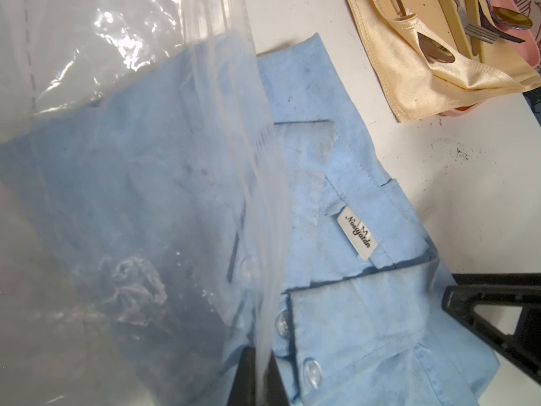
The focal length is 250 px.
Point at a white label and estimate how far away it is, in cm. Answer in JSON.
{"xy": [357, 233], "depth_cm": 16.2}
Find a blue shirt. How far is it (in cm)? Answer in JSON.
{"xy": [120, 176], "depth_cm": 11.2}
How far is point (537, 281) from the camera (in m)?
0.157
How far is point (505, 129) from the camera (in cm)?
29.7
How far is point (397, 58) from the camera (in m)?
0.233
